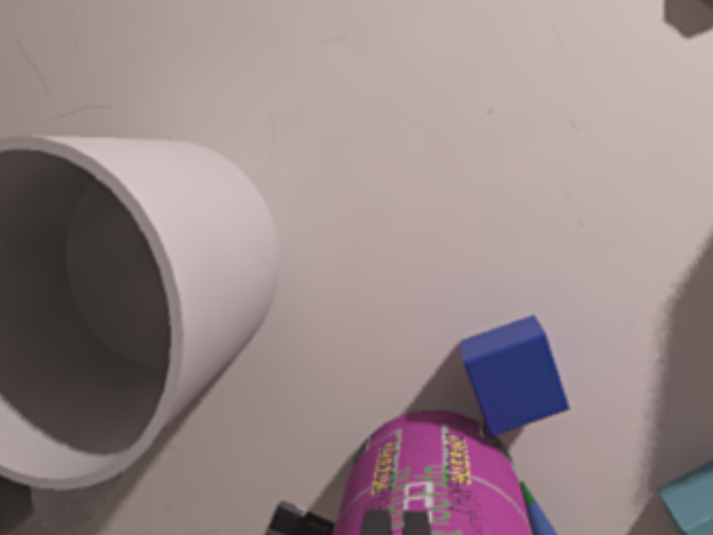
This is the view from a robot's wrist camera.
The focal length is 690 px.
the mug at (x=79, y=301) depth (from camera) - 25.8 cm
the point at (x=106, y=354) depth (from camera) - 25.4 cm
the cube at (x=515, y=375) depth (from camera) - 21.8 cm
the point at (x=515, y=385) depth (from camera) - 21.9 cm
